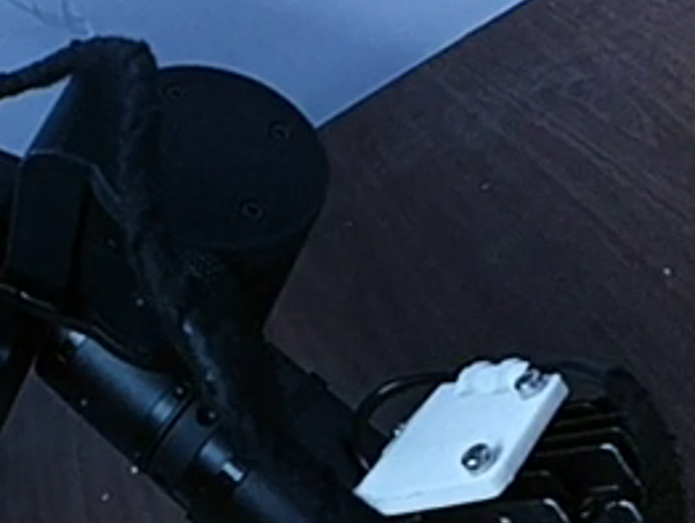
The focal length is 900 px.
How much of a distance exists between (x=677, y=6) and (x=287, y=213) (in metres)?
0.44

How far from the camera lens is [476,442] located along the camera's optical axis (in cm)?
19.8

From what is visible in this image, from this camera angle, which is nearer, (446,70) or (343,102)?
(446,70)

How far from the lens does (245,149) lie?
0.701 feet

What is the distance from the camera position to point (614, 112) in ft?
1.66

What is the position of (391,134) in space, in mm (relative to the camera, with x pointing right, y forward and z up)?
(29, 586, 83)

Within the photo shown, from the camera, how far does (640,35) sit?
1.778 ft

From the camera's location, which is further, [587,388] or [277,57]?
[277,57]

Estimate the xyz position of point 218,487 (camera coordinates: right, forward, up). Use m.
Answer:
(-0.036, 0.246, -0.063)

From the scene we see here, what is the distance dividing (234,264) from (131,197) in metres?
0.03

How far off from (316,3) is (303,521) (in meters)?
0.47

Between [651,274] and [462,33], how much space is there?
336 millimetres

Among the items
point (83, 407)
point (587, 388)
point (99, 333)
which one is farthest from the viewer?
point (83, 407)

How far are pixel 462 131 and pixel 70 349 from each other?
1.156ft

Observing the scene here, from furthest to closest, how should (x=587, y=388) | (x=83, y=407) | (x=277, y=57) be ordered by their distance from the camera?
1. (x=277, y=57)
2. (x=83, y=407)
3. (x=587, y=388)

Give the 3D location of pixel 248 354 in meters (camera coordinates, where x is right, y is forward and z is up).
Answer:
(-0.026, 0.238, -0.025)

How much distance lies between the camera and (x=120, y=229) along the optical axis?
0.680 feet

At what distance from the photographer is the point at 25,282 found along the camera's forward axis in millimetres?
233

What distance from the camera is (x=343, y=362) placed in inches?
18.38

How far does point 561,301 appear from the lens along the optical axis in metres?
0.43

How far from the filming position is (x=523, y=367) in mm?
214

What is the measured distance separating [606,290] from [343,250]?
164 mm
